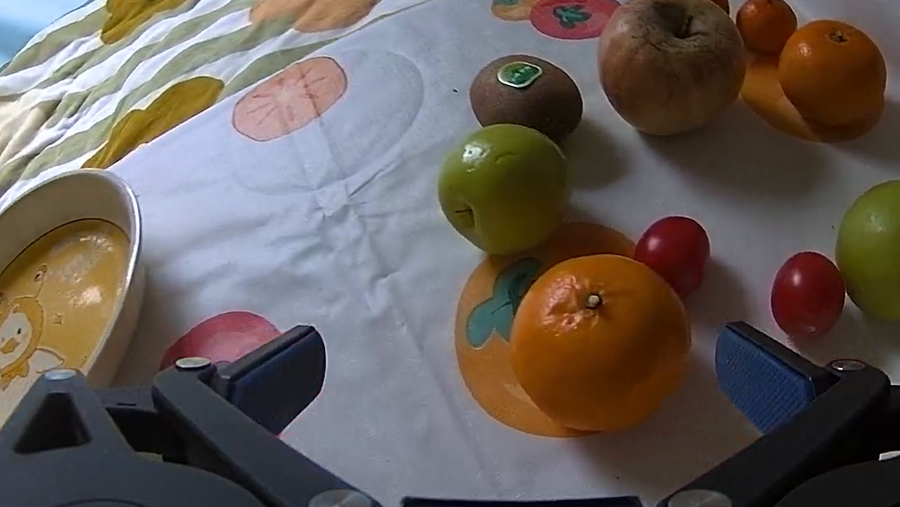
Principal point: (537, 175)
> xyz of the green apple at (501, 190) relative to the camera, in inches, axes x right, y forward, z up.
(-0.3, 9.4, 0.0)
